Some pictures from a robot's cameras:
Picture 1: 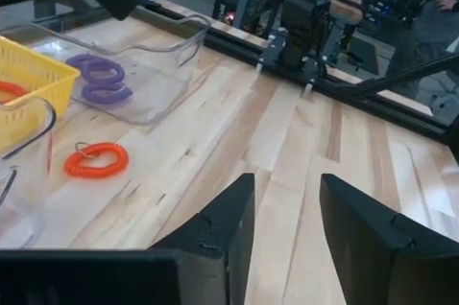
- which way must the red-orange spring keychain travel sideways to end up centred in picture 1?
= right
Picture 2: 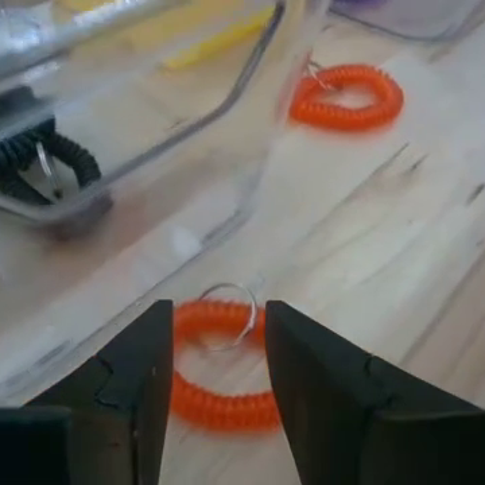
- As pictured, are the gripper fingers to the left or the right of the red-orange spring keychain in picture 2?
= left
